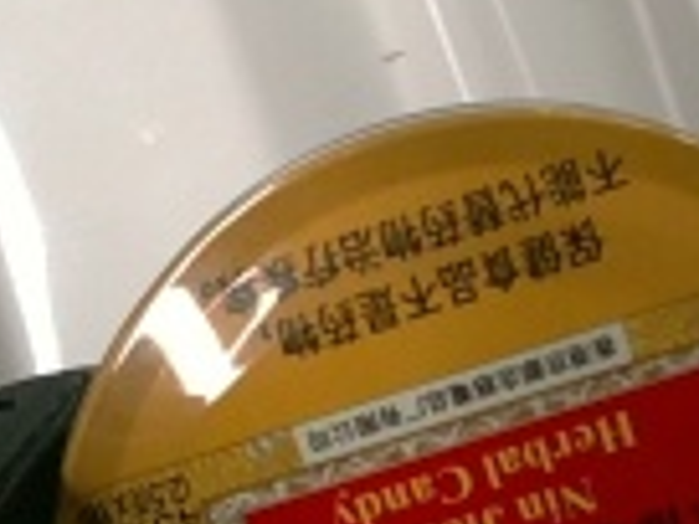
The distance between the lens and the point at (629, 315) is 78 mm.
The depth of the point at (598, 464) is 78 mm.
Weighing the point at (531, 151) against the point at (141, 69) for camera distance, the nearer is the point at (531, 151).
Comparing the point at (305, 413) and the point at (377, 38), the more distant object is the point at (377, 38).
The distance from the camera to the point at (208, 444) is 80 mm.
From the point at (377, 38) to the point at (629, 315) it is 205 mm.
